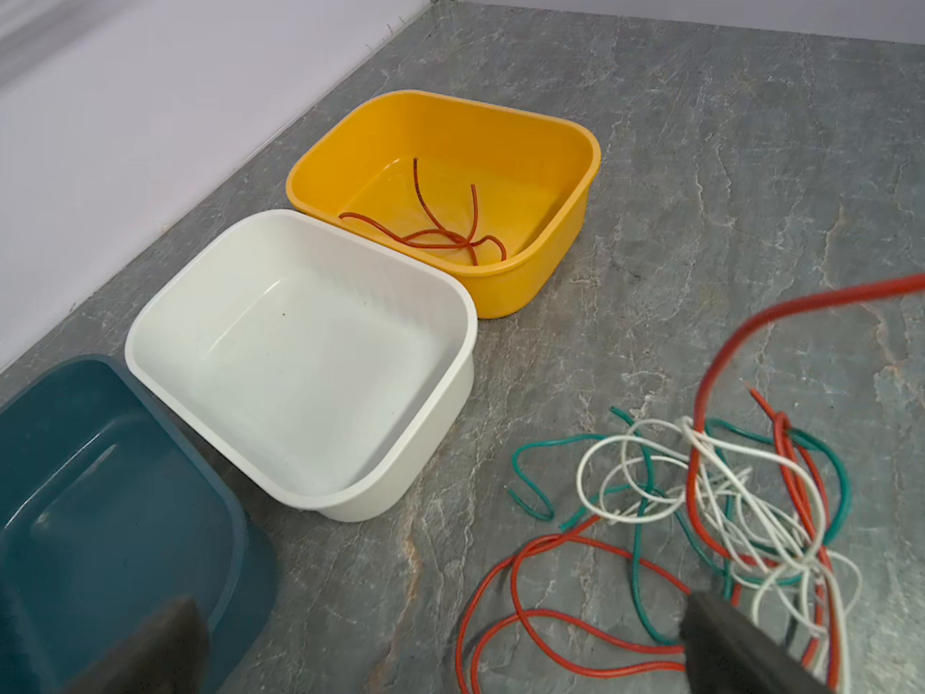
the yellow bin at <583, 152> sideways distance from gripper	5 inches to the right
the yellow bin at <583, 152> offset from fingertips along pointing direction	13 inches
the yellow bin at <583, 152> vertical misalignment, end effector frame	2 inches up
